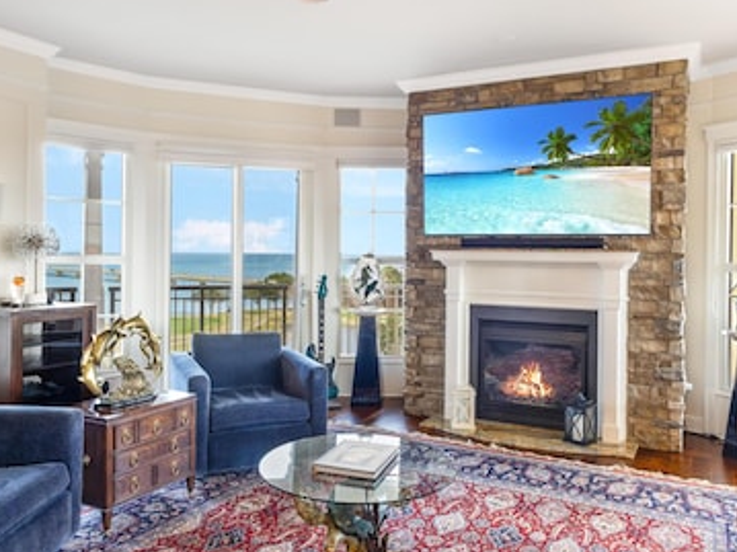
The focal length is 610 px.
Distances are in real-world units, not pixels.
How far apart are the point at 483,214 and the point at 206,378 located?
239 centimetres

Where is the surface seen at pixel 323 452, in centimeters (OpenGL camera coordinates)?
(-19, -76, -266)

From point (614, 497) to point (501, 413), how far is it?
4.69 feet

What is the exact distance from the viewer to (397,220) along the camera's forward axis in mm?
5549

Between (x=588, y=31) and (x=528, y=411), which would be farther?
(x=528, y=411)

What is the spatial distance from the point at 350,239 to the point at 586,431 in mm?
2588

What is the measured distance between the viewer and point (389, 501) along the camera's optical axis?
2.18 metres

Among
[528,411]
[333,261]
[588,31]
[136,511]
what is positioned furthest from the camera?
[333,261]

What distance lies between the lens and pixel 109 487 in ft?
9.48

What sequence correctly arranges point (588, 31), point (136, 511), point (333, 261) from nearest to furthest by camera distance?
point (136, 511), point (588, 31), point (333, 261)

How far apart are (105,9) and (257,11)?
0.87m

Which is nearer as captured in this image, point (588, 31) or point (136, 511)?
point (136, 511)

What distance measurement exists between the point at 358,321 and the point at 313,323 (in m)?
0.41

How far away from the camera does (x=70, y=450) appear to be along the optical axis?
2.68 metres

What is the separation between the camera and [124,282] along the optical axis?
4.87m

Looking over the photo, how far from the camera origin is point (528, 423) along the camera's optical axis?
4585 millimetres

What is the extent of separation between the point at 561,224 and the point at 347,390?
2449 mm

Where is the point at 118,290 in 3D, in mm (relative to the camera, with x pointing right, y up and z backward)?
(-1981, -113, -4881)

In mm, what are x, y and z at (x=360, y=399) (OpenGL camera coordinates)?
(-66, -1080, -5361)

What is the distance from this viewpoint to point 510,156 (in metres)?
4.52

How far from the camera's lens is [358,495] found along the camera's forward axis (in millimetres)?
2224

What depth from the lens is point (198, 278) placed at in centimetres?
526

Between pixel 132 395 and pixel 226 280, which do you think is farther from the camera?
pixel 226 280
